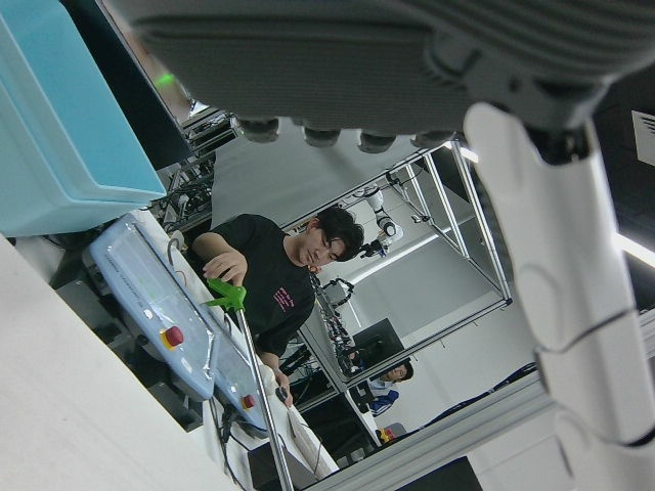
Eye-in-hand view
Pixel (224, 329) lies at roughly 118.7 cm from the camera.
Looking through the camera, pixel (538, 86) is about 7.2 cm away.
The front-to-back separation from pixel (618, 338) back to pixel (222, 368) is 94.3 cm.
